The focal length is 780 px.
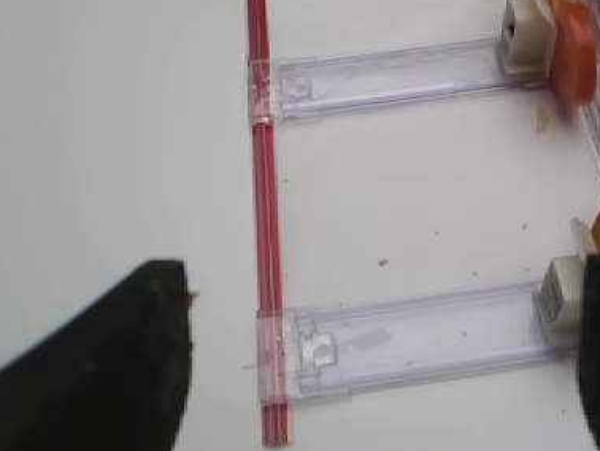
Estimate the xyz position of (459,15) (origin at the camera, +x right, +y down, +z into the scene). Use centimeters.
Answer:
(8.8, -11.6, 41.5)

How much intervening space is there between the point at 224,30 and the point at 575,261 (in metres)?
0.231

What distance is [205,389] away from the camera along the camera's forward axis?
0.337 metres

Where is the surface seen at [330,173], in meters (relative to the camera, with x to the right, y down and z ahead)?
(0.015, -0.025, 0.378)

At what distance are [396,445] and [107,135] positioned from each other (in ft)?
0.678

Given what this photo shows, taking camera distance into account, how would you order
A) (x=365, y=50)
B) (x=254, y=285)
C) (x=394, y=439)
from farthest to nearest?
1. (x=365, y=50)
2. (x=254, y=285)
3. (x=394, y=439)

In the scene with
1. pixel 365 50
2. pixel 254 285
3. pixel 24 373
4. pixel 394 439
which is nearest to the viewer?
pixel 24 373

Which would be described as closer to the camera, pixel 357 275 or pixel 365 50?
pixel 357 275

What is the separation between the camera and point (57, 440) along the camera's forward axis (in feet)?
0.273

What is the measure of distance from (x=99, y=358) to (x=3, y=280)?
30.2 cm

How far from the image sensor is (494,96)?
0.386 meters

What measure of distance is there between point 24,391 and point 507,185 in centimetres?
30.8

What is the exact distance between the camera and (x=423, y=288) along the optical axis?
34.5 centimetres

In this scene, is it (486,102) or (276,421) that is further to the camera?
(486,102)

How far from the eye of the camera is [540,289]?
325 mm

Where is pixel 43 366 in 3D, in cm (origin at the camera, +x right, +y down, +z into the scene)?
(-2.7, 1.5, 8.9)

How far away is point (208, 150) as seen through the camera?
1.285 ft

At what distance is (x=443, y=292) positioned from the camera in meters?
0.343

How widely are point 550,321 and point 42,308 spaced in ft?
0.721

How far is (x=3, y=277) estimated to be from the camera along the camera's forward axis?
375mm

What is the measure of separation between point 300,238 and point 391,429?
94mm

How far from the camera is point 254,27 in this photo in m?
0.424

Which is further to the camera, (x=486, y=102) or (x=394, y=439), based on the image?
(x=486, y=102)
